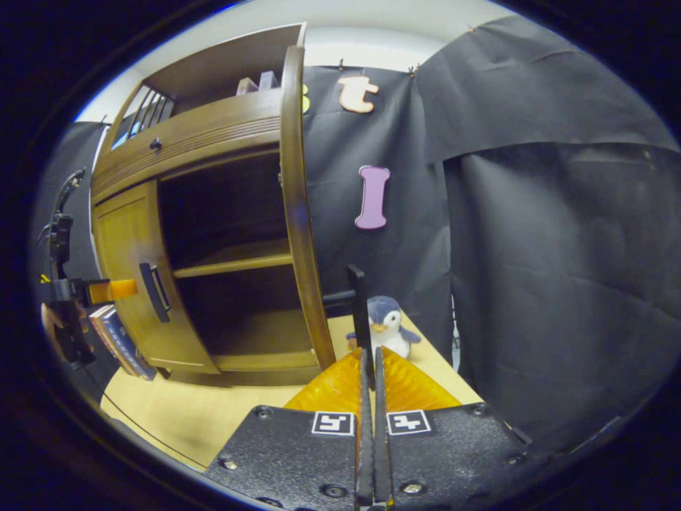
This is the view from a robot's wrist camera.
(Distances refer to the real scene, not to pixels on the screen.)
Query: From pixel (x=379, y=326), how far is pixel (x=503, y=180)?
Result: Estimated: 64.8 centimeters.
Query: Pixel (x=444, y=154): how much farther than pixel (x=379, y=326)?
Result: Pixel (x=444, y=154) sits 43.1 centimeters further back.
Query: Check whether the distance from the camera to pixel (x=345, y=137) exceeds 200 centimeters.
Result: no
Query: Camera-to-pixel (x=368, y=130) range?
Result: 87.9 centimeters, roughly.
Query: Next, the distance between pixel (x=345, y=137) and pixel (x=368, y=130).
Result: That's roughly 12.3 centimeters.
